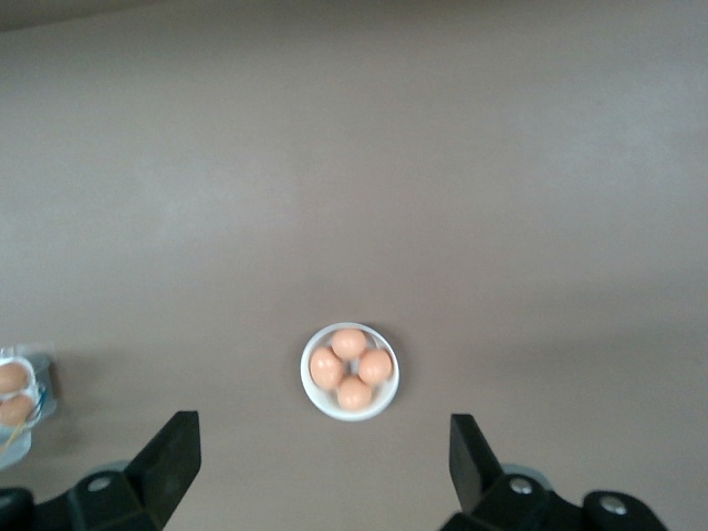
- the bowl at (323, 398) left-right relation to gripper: left
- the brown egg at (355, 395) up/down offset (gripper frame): down by 5.2 inches
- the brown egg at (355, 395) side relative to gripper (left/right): right
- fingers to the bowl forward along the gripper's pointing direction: 13.8 inches
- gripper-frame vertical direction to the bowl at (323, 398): down
